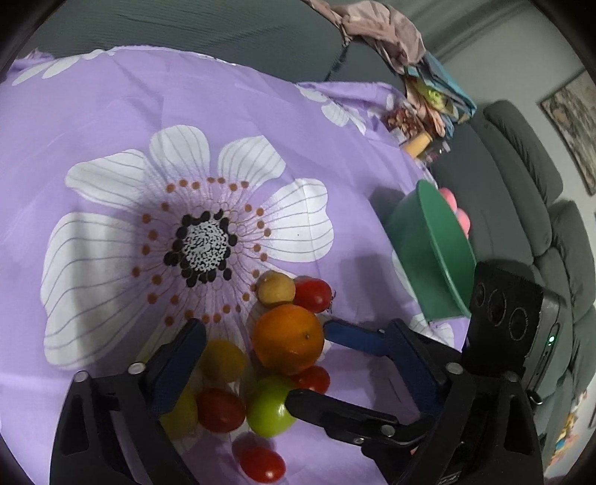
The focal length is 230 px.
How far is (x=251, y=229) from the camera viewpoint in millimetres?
166

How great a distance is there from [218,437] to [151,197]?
0.153 metres

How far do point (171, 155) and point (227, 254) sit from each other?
0.085 m

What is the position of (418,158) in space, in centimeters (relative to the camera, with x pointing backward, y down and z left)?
(-70.7, -35.6, -44.7)

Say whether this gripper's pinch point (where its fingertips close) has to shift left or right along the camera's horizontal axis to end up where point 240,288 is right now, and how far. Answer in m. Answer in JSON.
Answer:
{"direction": "left", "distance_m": 0.040}

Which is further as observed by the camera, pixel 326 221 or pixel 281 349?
pixel 326 221

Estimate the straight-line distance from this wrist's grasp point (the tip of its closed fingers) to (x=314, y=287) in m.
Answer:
0.044

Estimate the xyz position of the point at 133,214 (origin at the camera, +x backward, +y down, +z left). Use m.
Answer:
(-0.109, -0.024, 0.096)

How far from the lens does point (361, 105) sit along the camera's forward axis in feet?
1.722

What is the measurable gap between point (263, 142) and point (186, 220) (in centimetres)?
12.2

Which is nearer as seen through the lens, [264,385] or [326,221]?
[264,385]

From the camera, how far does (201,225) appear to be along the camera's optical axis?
13.9 cm

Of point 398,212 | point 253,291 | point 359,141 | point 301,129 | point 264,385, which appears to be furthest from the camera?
point 359,141

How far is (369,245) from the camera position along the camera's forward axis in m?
0.227

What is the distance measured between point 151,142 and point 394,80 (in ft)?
2.291

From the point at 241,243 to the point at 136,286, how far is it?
79 millimetres

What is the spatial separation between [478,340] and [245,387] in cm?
15.8

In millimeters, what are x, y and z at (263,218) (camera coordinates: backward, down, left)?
(-172, -28, 25)

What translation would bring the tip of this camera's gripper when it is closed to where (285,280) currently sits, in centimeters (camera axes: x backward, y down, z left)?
(-2.8, -1.7, 0.8)

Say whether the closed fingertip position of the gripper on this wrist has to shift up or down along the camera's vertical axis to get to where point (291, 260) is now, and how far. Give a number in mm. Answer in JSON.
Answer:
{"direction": "up", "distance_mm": 30}

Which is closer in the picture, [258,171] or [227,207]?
[227,207]

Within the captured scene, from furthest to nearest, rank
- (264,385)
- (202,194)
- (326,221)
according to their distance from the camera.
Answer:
(326,221) → (202,194) → (264,385)

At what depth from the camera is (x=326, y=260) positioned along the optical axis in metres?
0.204

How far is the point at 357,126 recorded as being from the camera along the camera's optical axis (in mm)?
396

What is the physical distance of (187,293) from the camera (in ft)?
0.428

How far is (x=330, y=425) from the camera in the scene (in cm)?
8.0

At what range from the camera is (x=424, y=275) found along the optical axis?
0.709ft
